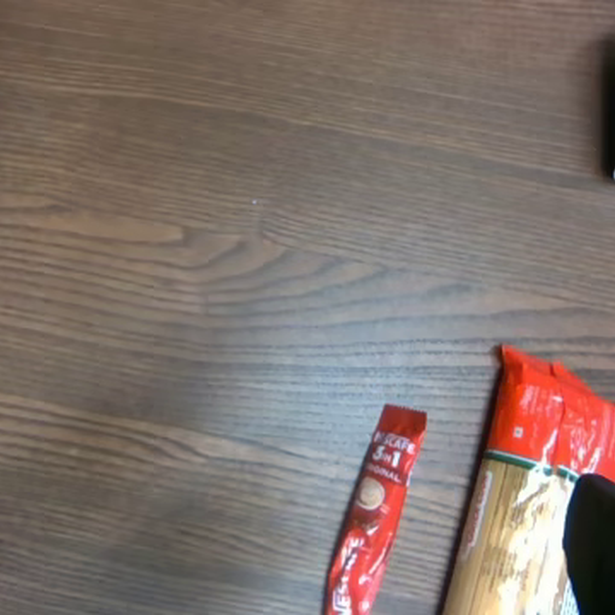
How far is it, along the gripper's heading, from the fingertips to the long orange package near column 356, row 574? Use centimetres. 13.9 cm
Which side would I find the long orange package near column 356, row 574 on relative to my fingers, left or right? right
